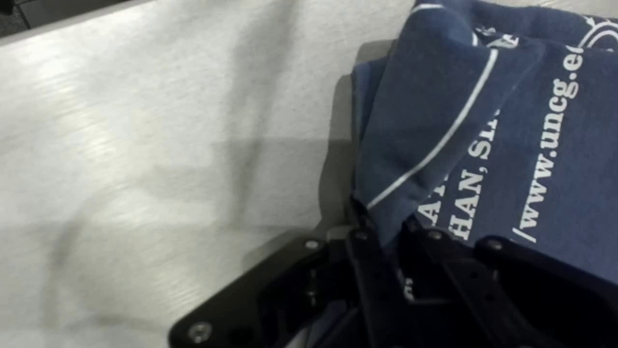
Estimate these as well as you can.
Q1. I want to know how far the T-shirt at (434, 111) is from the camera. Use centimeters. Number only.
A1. 14.7

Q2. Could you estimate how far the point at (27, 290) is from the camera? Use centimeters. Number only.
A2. 15.1

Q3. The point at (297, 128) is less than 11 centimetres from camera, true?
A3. No.

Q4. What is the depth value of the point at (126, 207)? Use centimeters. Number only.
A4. 15.3

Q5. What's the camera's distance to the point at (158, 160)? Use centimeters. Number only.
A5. 15.2

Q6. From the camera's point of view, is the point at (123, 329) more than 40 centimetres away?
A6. No.

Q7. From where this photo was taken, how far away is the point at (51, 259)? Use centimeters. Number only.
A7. 15.1

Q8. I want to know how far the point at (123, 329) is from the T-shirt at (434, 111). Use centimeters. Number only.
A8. 17.1

